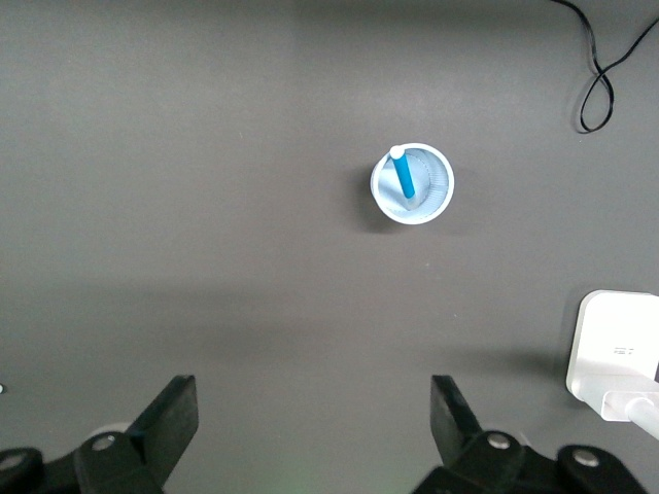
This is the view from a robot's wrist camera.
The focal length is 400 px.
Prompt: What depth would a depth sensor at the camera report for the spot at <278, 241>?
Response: 553 mm.

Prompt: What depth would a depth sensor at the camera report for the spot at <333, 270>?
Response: 561 mm.

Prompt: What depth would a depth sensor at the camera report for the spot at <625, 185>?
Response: 536 mm.

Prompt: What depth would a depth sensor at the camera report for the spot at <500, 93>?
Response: 515 mm.

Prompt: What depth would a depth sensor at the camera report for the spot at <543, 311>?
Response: 570 mm.

